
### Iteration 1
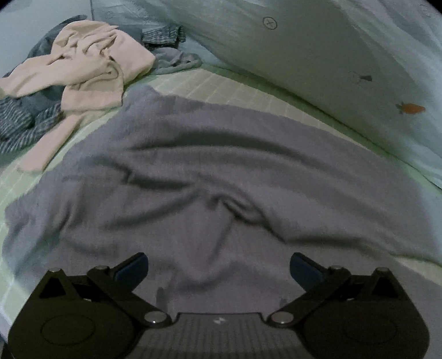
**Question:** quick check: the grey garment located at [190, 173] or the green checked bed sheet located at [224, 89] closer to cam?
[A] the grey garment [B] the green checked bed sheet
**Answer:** A

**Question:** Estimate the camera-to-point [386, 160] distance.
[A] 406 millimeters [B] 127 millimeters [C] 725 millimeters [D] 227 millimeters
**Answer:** A


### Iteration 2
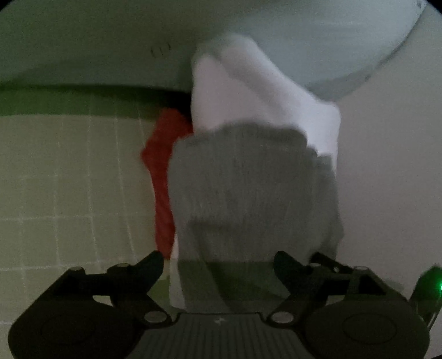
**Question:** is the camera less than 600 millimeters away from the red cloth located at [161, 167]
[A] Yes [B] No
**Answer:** A

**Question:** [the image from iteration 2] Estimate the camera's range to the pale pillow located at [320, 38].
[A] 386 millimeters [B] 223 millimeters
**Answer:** B

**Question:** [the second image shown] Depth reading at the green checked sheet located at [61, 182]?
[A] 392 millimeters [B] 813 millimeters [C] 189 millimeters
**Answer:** C

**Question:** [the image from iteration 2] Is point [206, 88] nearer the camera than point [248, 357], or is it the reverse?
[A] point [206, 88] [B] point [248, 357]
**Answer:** B

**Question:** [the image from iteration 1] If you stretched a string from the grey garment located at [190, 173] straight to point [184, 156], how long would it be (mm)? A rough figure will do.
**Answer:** 21 millimeters

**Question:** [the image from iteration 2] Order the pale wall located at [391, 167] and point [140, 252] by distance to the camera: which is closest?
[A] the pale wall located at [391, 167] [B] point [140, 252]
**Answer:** B

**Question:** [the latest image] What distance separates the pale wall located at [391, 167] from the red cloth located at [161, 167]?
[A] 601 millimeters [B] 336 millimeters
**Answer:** B

